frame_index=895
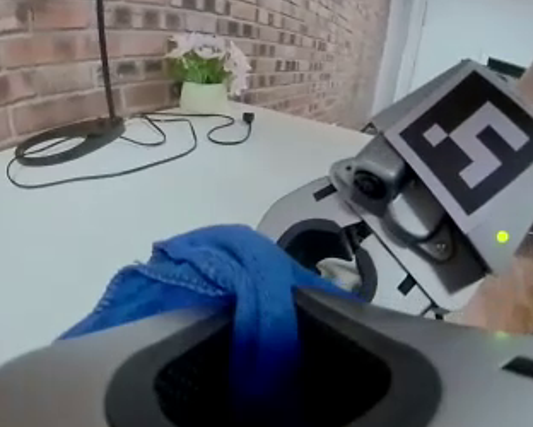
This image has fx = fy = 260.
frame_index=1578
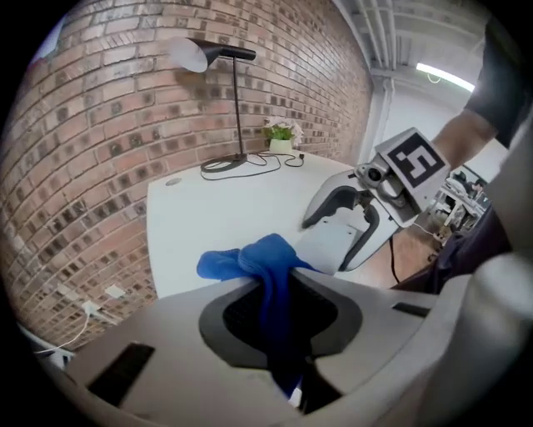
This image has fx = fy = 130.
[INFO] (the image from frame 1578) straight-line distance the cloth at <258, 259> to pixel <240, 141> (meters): 0.525
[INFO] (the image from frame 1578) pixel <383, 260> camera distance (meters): 0.161
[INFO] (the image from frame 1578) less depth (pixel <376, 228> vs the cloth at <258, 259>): cloth at <258, 259>
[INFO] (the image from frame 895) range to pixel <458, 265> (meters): 0.107
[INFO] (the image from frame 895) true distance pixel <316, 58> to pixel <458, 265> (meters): 1.450
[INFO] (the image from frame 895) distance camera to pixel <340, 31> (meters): 1.379
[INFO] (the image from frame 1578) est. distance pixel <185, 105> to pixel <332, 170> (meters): 0.622
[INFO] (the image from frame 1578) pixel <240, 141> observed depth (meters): 0.485
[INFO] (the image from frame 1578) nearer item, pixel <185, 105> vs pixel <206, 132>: pixel <185, 105>
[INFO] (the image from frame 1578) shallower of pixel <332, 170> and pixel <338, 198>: pixel <338, 198>
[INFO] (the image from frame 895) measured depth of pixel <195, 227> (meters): 0.254
